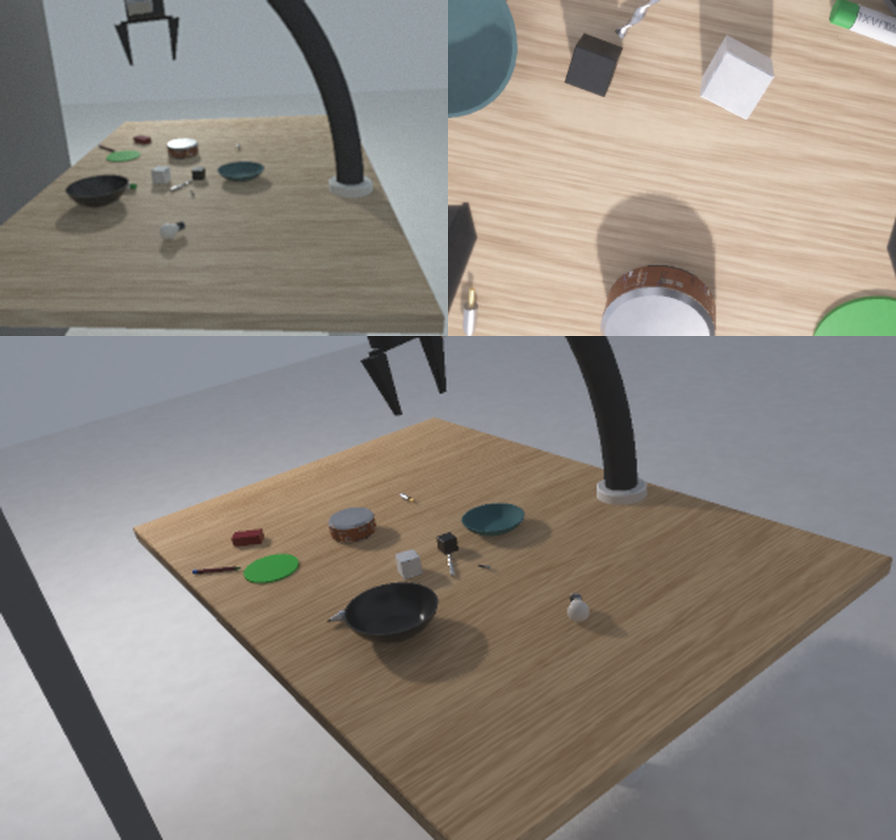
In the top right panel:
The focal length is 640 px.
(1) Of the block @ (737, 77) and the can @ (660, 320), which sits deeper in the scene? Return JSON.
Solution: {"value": "can"}
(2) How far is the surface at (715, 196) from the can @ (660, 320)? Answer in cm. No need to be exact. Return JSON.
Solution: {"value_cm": 10}
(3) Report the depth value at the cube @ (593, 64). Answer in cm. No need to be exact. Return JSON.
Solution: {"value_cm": 39}
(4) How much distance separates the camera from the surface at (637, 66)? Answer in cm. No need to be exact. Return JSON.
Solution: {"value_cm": 41}
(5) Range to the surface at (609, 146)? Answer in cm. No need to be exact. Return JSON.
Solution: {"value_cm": 44}
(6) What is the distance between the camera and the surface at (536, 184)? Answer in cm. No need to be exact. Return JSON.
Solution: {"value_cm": 46}
